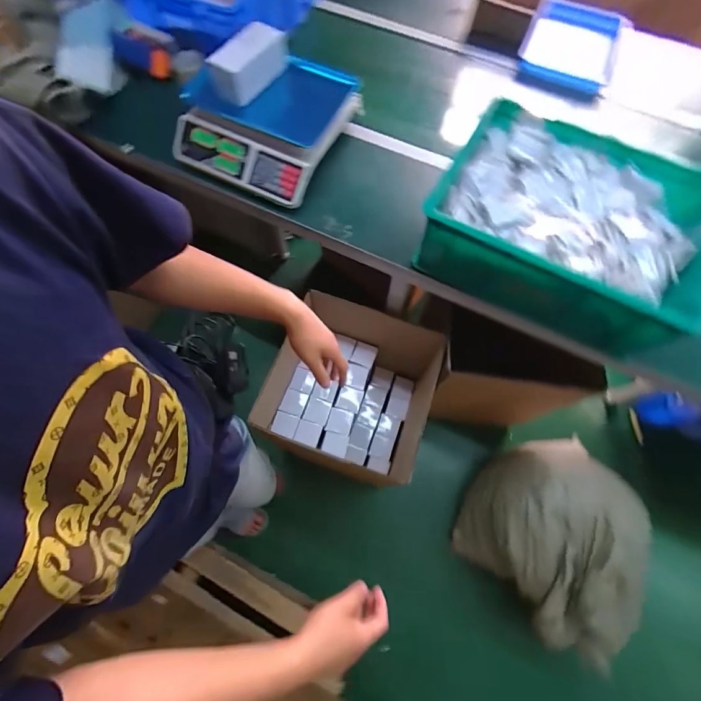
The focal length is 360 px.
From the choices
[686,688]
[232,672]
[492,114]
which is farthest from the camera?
[686,688]

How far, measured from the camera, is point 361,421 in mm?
1275

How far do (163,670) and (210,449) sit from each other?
23.7cm

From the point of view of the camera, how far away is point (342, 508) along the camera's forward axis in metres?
1.358

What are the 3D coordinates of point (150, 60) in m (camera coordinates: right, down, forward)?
(-0.562, -0.814, 1.011)

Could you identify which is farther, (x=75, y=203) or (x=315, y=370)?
(x=315, y=370)

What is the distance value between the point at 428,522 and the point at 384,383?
0.533 meters

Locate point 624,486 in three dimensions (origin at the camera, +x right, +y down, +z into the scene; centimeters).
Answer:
(83.9, 41.6, 110.3)

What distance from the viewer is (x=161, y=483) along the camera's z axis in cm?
38.9

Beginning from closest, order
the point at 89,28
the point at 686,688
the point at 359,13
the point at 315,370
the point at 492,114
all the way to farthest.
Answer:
the point at 315,370 → the point at 492,114 → the point at 89,28 → the point at 359,13 → the point at 686,688

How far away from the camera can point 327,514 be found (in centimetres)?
135.4

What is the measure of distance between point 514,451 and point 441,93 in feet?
4.140

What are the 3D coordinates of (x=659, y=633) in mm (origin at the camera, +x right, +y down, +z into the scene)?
(1448, 1326, 1689)

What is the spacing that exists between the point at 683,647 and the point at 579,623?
1.301 meters

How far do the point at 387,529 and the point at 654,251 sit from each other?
1152mm

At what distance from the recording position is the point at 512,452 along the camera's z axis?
50.66 inches

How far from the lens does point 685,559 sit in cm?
175.5

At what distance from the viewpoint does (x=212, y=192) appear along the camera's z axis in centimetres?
90.5

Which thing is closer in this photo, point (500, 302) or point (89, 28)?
point (500, 302)

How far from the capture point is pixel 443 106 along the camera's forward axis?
48.61 inches

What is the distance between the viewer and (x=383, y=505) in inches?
53.28

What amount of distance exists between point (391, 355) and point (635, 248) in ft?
2.285

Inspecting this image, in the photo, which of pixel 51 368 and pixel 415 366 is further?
pixel 415 366
